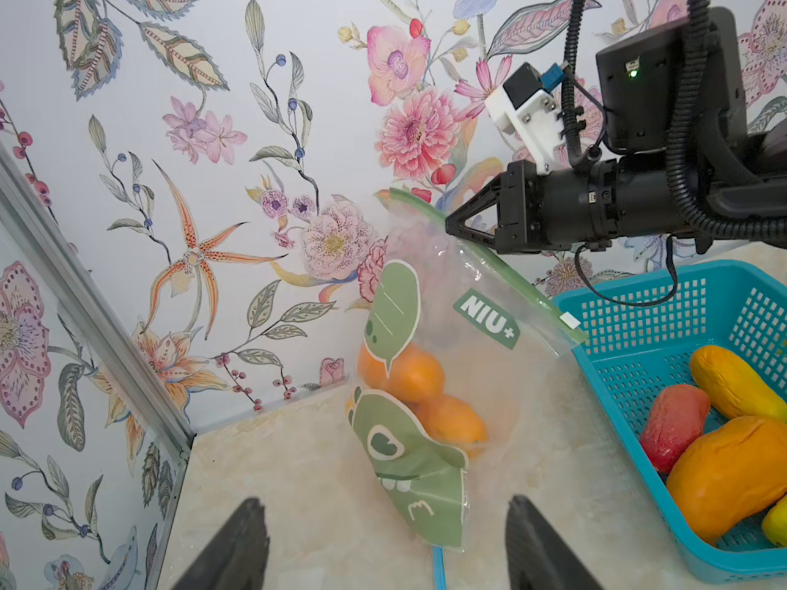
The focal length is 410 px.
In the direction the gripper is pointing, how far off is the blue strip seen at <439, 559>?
20.6 cm
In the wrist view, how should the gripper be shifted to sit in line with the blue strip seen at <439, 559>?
Right by 5.5 cm, down by 35.0 cm
